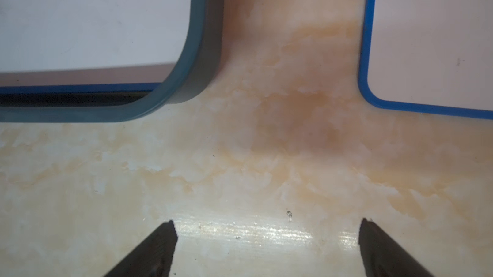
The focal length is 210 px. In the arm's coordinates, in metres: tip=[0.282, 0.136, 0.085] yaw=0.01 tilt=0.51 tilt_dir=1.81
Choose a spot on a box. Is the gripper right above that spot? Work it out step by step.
Box: pixel (199, 36)
Spot straight below the gripper: (276, 189)
Offset right in the picture ≈ -0.034 m
Offset up in the picture ≈ 0.090 m
Picture right, in the arm's axes = (cos(yaw), sin(yaw)) = (cos(0.01), sin(0.01)) = (1.000, 0.010)
Picture up, in the arm's axes = (-sin(yaw), cos(yaw)) = (-0.010, 1.000)
Move = offset right * picture right + offset up * picture up = -0.034 * (1.000, 0.010) + 0.090 * (-0.010, 1.000) = (-0.035, 0.090) m
New position = tip + move = (0.282, 0.136) + (-0.035, 0.090) = (0.247, 0.226) m
Distance to move = sqrt((-0.035)^2 + 0.090^2) = 0.097 m
Lined up (within 0.02 m)? 0.097 >= 0.02, so no
